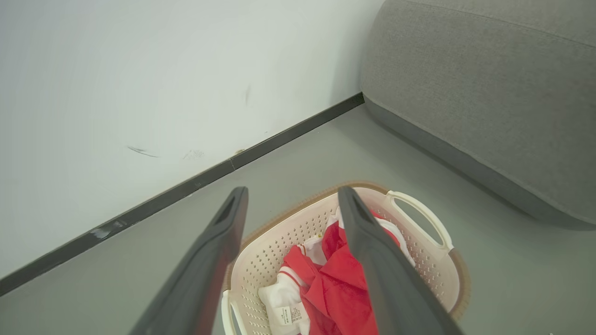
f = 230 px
Depth reading at the spot at (276, 253)?
(1) 186 millimetres
(2) 265 millimetres
(3) 377 millimetres
Answer: (3) 377 millimetres
Which is farther away in this picture, the spot at (381, 235) or the spot at (52, 130)?
(1) the spot at (381, 235)
(2) the spot at (52, 130)
Answer: (2) the spot at (52, 130)
If I'm looking through this camera, how far away is the spot at (516, 157)?
(1) 680 millimetres
(2) 355 millimetres
(3) 1303 millimetres
Answer: (2) 355 millimetres
What's the camera's distance to the spot at (296, 127)?
(1) 2873 millimetres
(2) 1383 millimetres
(3) 666 millimetres
Answer: (3) 666 millimetres
The spot at (320, 32) — depth?
(1) 234 millimetres
(2) 769 millimetres
(3) 517 millimetres
(4) 348 millimetres
Answer: (3) 517 millimetres
What's the distance from my viewpoint to the spot at (237, 148)?
(1) 599 millimetres
(2) 1302 millimetres
Answer: (1) 599 millimetres
If you measured straight from the spot at (320, 32) to the spot at (296, 127) with a ruler, what would you get?
(1) 131 millimetres
(2) 253 millimetres
(3) 68 millimetres
(4) 487 millimetres
Answer: (2) 253 millimetres
